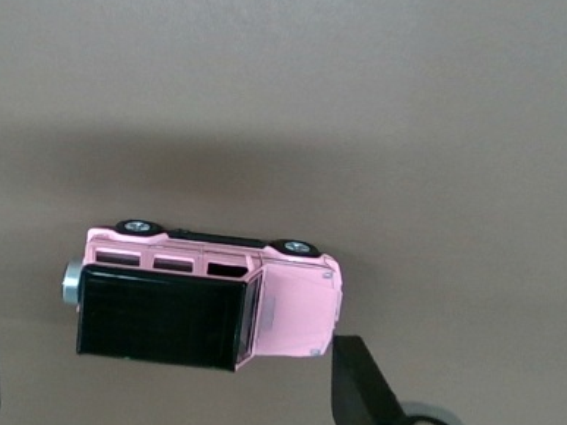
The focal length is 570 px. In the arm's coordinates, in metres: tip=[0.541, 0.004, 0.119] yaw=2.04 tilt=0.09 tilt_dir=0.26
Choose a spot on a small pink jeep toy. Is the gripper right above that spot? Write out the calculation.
Small pink jeep toy: at (176, 296)
Where the gripper would land: (186, 211)
Gap right in the image: about -0.003 m
Gap up in the image: about -0.023 m
Image right, in the arm's axes = (cos(yaw), sin(yaw)) = (cos(2.04), sin(2.04)) = (-0.452, 0.892)
Image up, in the arm's axes = (-sin(yaw), cos(yaw)) = (-0.892, -0.452)
Move = gap right * image right + gap up * image up = -0.003 * (-0.452, 0.892) + (-0.023) * (-0.892, -0.452) = (0.022, 0.008) m
Goal = tip + move = (0.541, 0.004) + (0.022, 0.008) = (0.563, 0.012) m
Distance to move = sqrt(0.022^2 + 0.008^2) = 0.023 m
Lined up (within 0.02 m)? 0.023 >= 0.02, so no
